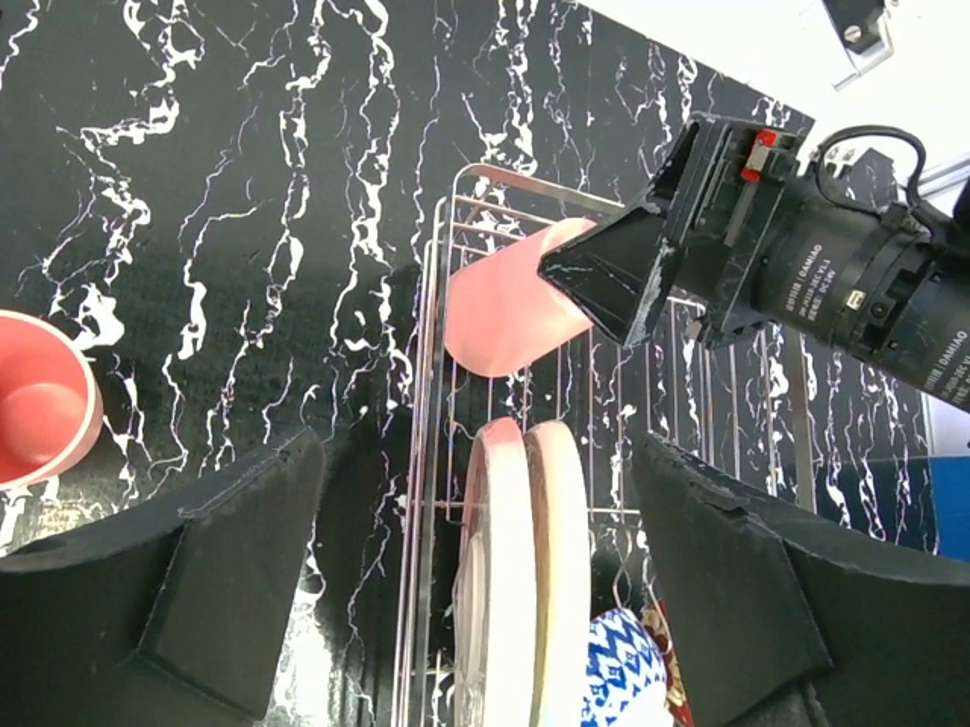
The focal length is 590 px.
Were the salmon-pink tumbler at pixel (52, 409) moved across to the gripper's other side, would it appear left of the gripper in the image? No.
Gripper shoves the salmon-pink tumbler at pixel (52, 409) sideways, camera view: which way does it go, left or right? Left.
